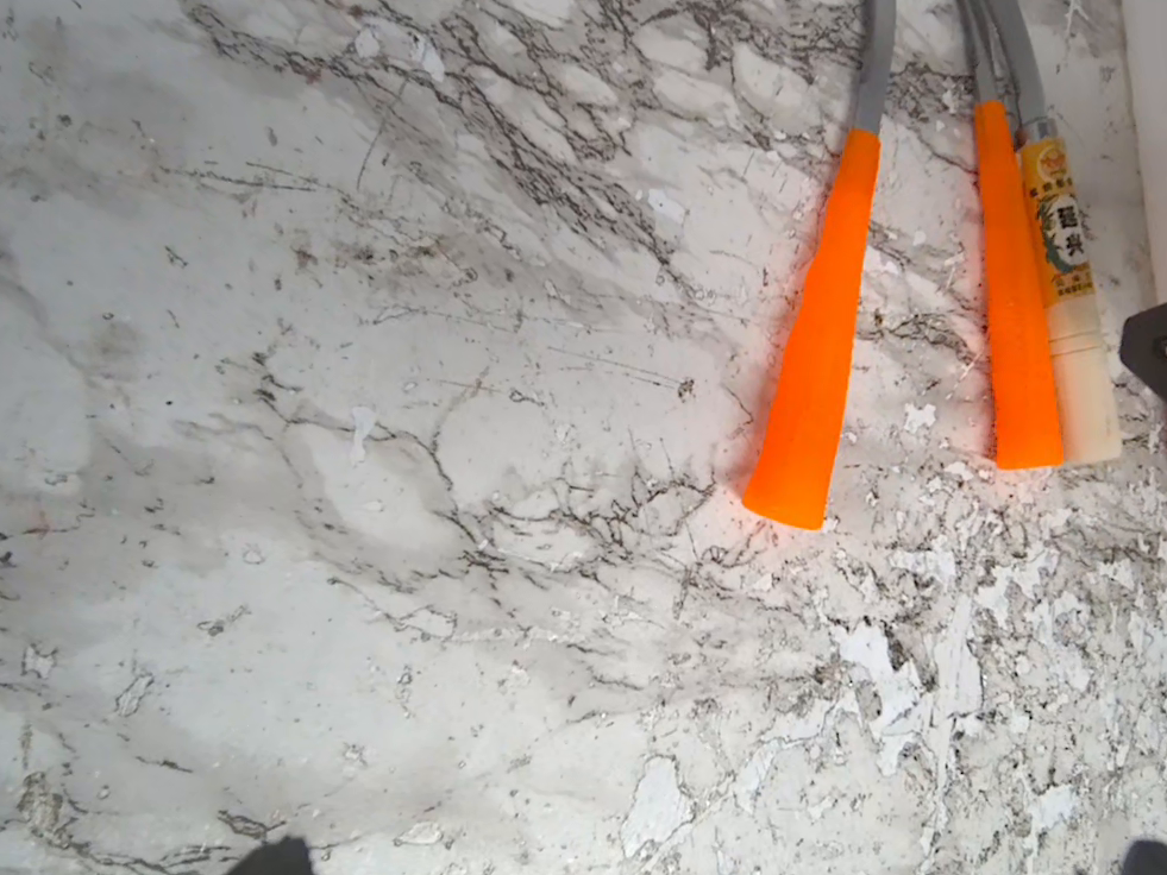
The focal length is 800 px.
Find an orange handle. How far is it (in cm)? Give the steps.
Pixel: (790, 483)
Endpoints: (780, 522), (859, 129)
Size in pixels = √((859 - 780)² + (522 - 129)²) = 401 px
Actual size ≈ 14.5 cm
Distance = focal length × actual size / size in pixels = 800 × 14.5 / 401 = 28.9 cm
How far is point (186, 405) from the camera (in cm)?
22.5
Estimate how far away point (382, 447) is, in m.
0.244
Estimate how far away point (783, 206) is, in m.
0.303
